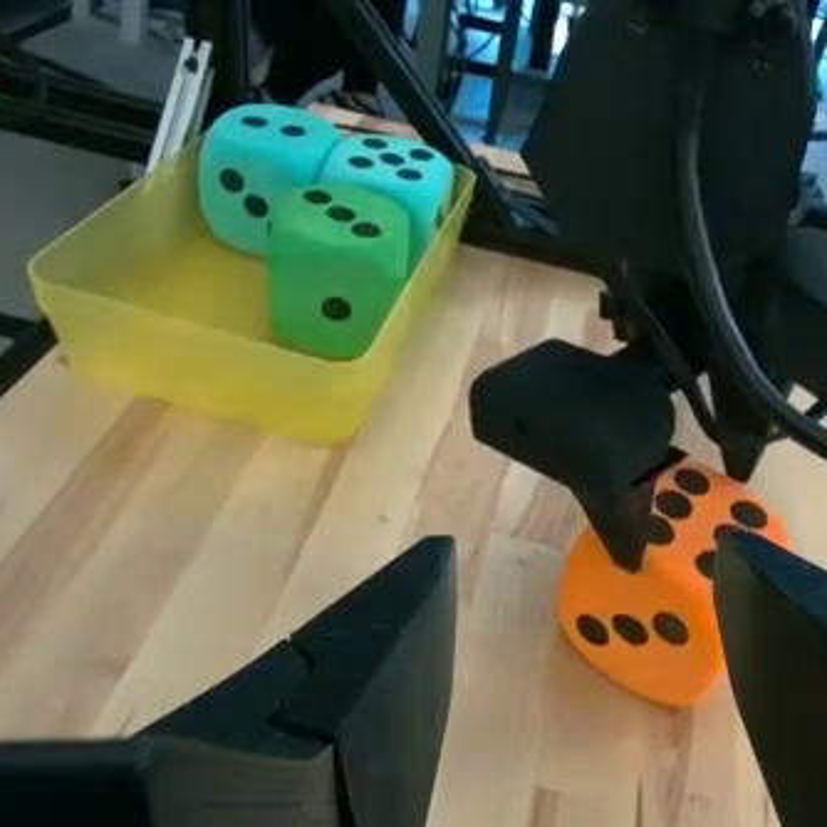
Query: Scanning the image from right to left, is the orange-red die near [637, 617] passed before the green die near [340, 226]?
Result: Yes
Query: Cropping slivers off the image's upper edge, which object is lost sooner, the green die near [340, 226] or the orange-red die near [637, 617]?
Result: The green die
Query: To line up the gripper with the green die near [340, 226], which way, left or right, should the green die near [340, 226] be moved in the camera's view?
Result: Right
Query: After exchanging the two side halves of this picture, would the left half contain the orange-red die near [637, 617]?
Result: Yes
